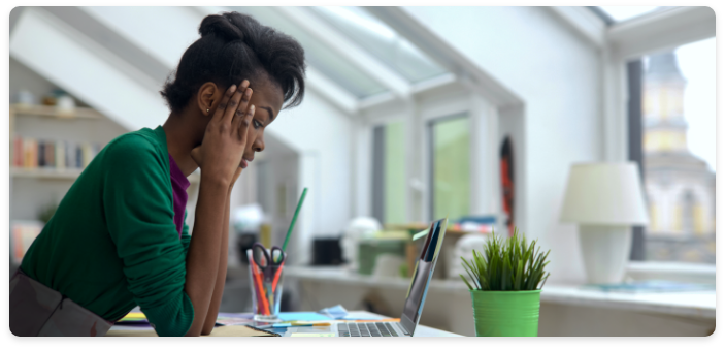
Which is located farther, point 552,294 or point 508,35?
point 508,35

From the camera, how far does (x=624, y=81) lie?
2.77 meters

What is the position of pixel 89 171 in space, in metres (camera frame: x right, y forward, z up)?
(-0.36, 0.84, 0.00)

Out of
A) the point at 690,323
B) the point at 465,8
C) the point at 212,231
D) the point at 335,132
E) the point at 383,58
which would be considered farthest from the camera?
the point at 335,132

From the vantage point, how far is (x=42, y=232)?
873 millimetres

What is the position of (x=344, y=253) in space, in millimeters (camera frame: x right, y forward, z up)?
(-109, 3887, -489)

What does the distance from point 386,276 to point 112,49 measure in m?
2.23

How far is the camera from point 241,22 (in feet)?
3.13

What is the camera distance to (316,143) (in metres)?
4.38

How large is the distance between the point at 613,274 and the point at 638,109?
2.60ft

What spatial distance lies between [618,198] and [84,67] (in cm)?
390

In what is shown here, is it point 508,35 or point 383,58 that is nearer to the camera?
point 508,35

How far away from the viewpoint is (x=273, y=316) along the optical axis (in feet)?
3.87

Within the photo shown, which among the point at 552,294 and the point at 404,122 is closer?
the point at 552,294

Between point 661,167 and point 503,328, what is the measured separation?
6.56 ft

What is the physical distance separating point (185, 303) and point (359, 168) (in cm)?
363

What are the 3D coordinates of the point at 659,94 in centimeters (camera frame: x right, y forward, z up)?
(124, 262, 33)

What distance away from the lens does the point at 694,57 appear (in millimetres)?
2475

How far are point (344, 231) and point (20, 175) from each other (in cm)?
282

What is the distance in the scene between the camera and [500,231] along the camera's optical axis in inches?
108

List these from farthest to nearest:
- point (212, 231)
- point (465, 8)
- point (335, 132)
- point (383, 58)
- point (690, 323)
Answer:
point (335, 132) → point (383, 58) → point (465, 8) → point (690, 323) → point (212, 231)

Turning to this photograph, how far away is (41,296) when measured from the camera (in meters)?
0.83

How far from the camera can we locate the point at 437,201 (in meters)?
3.75
